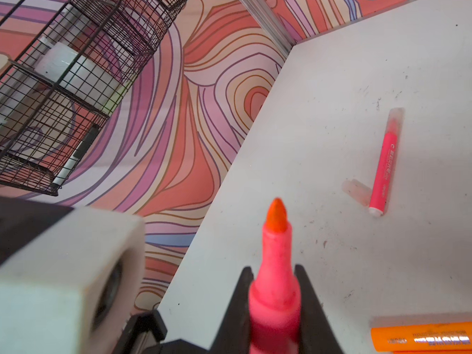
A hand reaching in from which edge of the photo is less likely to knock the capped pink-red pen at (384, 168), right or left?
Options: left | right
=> left
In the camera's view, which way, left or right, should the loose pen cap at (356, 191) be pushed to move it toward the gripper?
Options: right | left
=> left
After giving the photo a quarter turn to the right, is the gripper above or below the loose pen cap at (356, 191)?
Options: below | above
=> above
